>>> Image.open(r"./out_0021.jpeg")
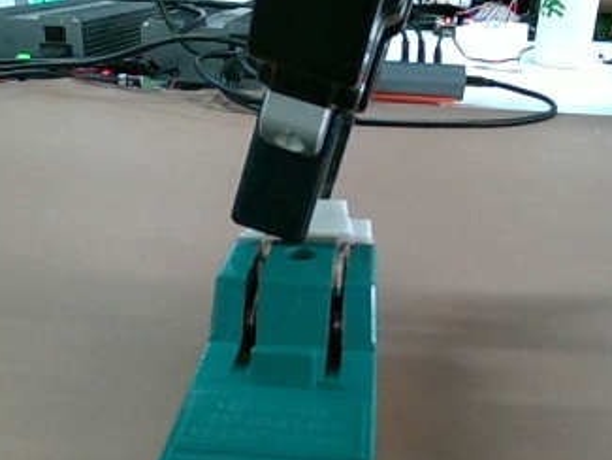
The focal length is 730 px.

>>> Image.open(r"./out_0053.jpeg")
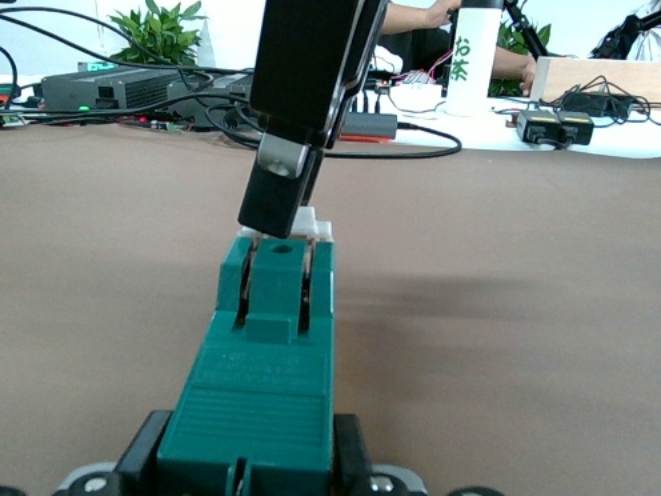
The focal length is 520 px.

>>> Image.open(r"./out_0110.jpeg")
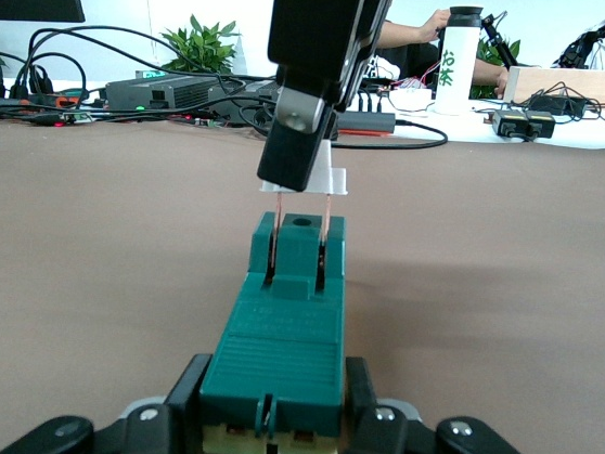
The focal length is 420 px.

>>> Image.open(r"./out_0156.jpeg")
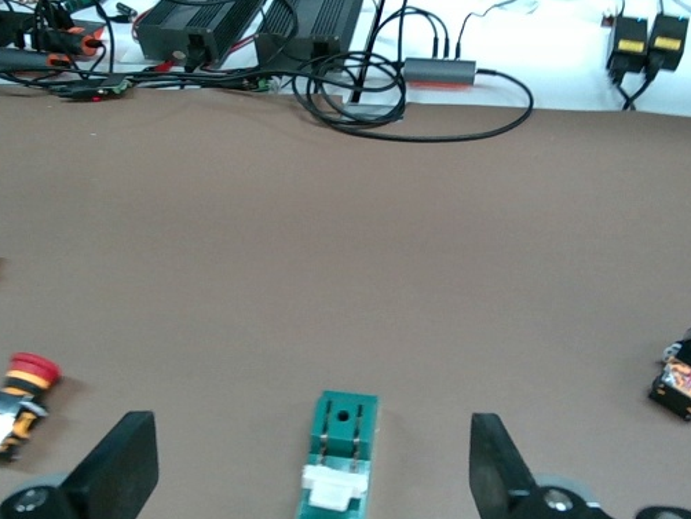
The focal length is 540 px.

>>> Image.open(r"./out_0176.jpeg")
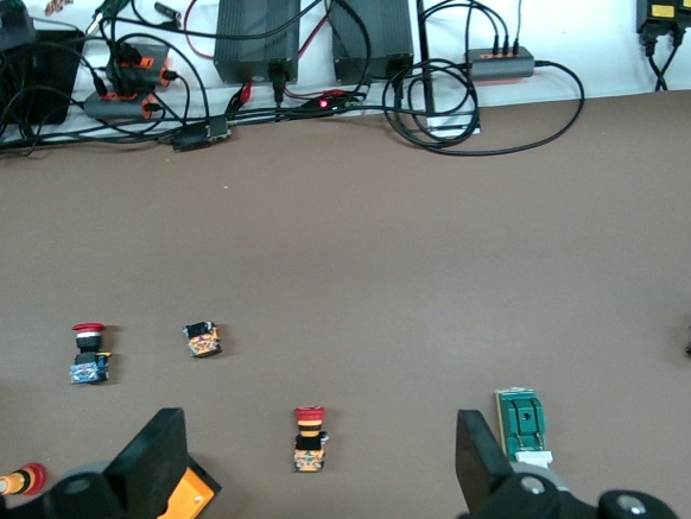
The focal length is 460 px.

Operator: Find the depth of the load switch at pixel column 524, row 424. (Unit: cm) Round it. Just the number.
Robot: 52
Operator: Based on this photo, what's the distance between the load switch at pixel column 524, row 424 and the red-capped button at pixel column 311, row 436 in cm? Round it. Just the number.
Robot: 25
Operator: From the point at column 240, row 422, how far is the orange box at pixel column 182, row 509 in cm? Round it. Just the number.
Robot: 12
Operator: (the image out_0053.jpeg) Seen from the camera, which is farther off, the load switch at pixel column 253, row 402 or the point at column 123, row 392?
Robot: point at column 123, row 392
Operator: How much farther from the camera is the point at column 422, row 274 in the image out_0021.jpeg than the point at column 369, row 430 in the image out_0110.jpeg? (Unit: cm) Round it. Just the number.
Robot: 20
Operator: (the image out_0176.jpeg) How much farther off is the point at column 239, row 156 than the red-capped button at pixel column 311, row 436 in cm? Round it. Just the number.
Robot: 14
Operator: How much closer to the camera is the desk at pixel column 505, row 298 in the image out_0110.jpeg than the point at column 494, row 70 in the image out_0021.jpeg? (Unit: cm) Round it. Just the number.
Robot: 64
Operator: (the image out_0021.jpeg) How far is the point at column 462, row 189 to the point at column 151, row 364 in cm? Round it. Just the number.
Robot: 24
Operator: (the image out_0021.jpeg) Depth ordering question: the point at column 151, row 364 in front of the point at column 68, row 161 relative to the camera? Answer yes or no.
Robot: yes
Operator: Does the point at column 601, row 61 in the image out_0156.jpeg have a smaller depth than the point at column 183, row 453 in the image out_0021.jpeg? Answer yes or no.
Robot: no
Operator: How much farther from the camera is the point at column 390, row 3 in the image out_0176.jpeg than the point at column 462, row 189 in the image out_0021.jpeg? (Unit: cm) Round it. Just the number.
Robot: 28
